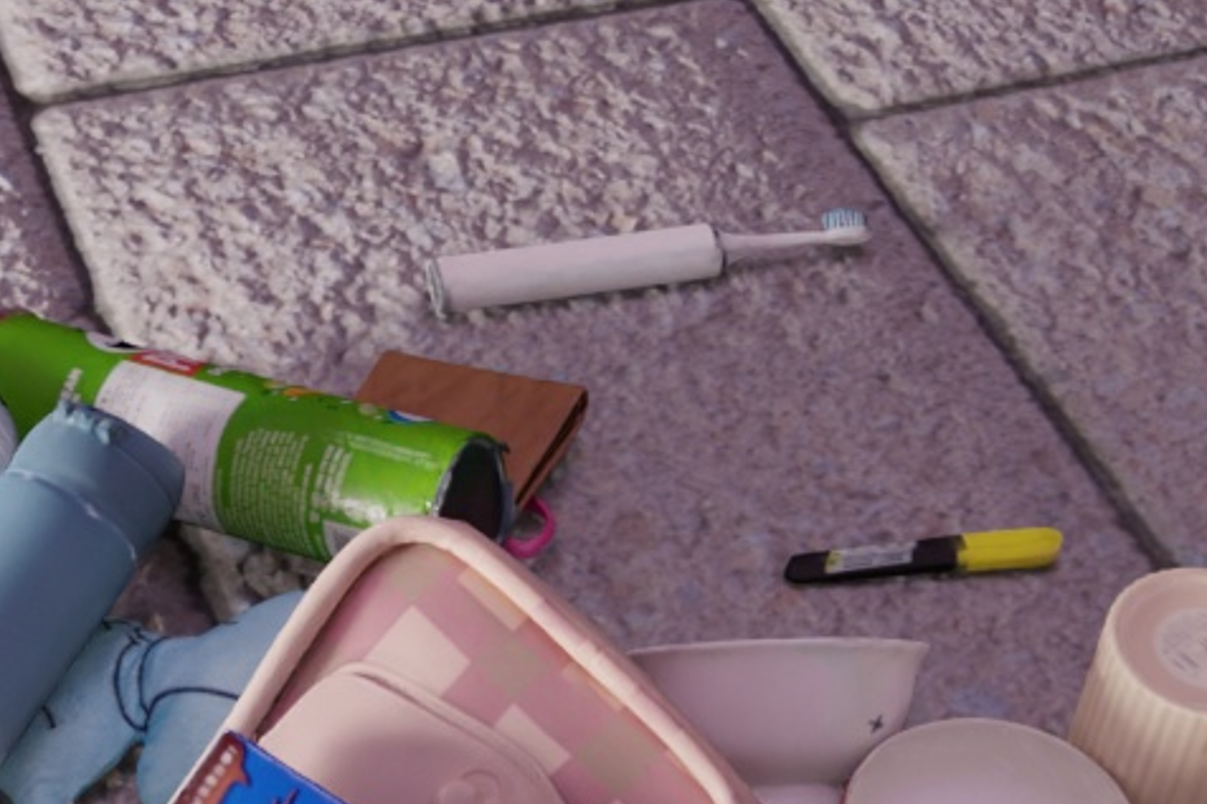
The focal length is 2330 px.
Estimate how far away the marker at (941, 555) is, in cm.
101.7
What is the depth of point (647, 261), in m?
1.111
